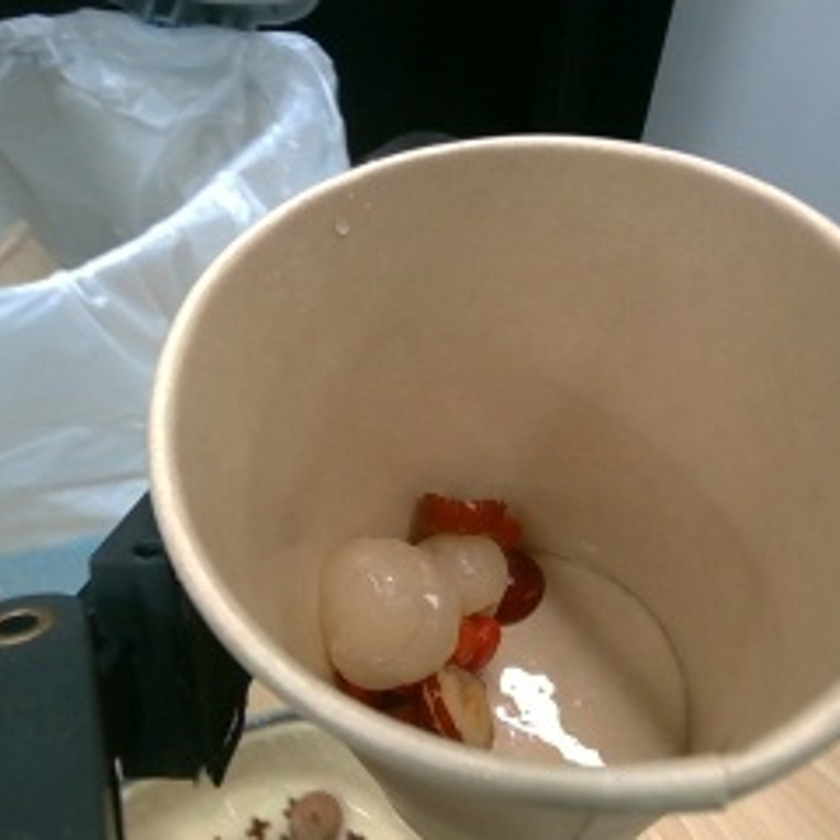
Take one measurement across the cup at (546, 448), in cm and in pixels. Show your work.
True span: about 7.5 cm
Opposite edges: (298, 200), (835, 737)
Apparent span = sqrt((835 - 298)^2 + (737 - 200)^2) = 759 px
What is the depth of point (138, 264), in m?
0.23
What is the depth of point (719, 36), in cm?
153.0
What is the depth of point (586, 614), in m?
0.16
